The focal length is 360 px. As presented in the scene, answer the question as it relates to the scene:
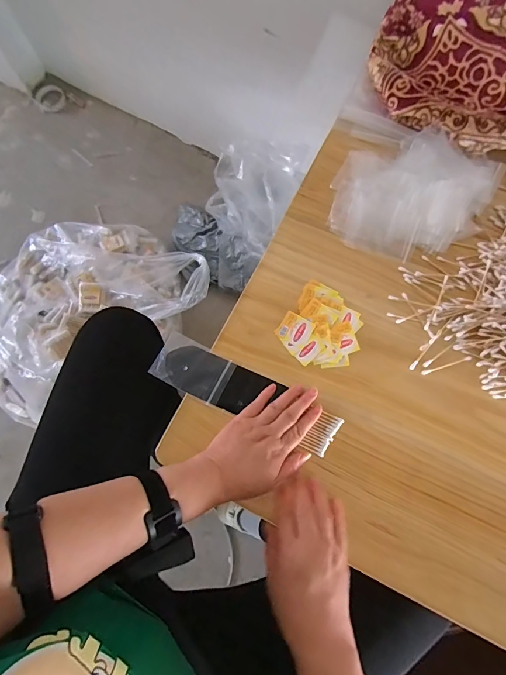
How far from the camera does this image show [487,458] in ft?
1.555

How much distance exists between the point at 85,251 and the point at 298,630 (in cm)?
88.1

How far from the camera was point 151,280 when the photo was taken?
90.1cm

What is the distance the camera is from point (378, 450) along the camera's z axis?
47.4cm

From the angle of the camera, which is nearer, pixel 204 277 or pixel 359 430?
pixel 359 430

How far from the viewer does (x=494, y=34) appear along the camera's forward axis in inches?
19.80

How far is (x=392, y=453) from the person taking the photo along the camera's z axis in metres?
0.475

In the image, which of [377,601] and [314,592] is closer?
[314,592]

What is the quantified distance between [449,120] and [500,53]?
109 mm

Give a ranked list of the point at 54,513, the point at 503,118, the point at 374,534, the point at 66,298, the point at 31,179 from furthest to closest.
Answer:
1. the point at 31,179
2. the point at 66,298
3. the point at 503,118
4. the point at 374,534
5. the point at 54,513

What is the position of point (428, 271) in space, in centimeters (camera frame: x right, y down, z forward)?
(25.4, -9.6, 52.1)

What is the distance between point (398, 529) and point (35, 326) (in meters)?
0.825

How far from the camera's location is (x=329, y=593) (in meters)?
0.355

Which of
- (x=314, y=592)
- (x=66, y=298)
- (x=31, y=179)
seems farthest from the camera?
(x=31, y=179)

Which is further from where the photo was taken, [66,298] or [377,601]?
[66,298]

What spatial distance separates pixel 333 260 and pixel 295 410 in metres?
0.225

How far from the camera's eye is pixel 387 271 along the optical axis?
52.2 centimetres

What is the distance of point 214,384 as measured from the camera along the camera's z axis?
47.5 cm

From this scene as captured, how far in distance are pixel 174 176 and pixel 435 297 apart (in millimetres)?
932

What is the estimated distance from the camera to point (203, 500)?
1.254 ft

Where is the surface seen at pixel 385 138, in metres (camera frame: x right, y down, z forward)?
(0.203, -0.305, 0.551)

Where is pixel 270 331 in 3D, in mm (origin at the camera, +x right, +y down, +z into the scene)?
(24, -8, 502)

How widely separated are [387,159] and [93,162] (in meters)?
0.961
